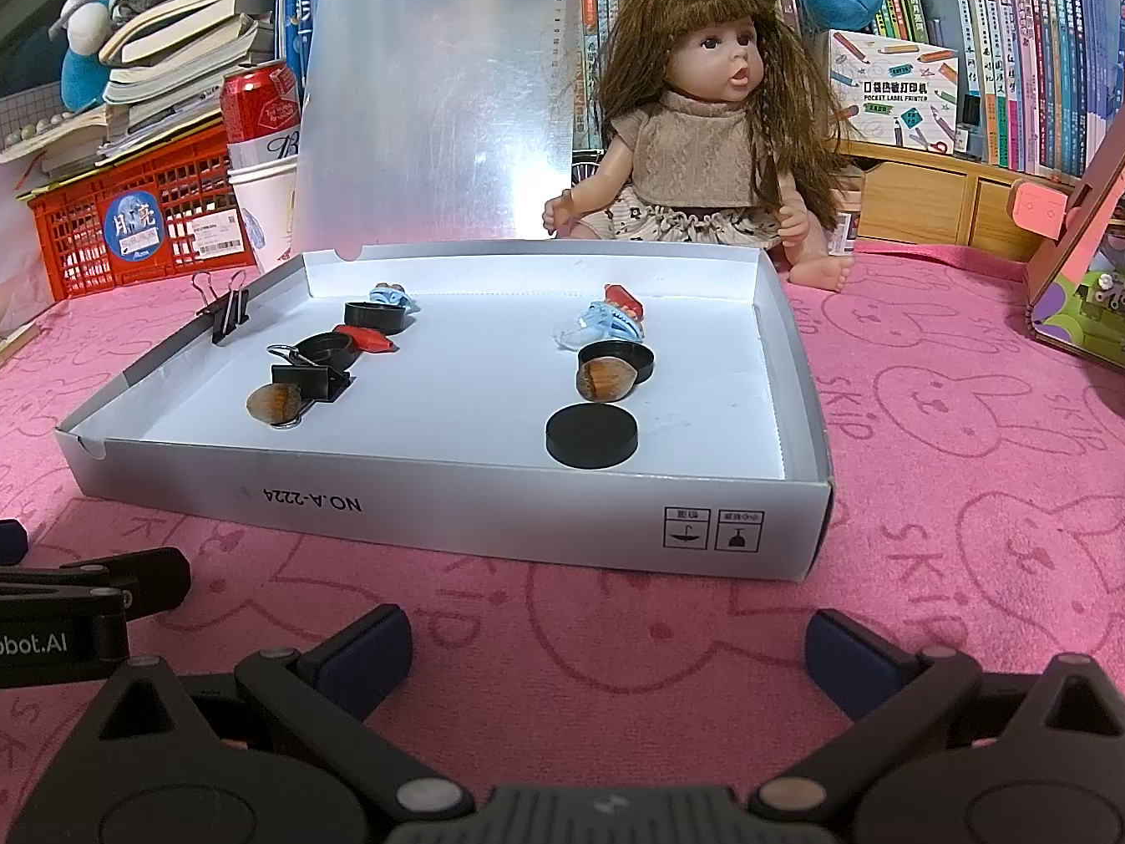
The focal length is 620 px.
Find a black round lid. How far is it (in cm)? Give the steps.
Position in the image: (590, 434)
Edge pixels: (545, 435), (637, 435)
Size in pixels = 637 − 545 = 92 px
Actual size ≈ 3.4 cm
Depth = focal length × actual size / size in pixels = 620 × 3.4 / 92 = 22.9 cm
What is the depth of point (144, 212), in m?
0.474
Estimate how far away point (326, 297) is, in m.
0.374
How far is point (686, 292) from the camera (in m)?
0.352
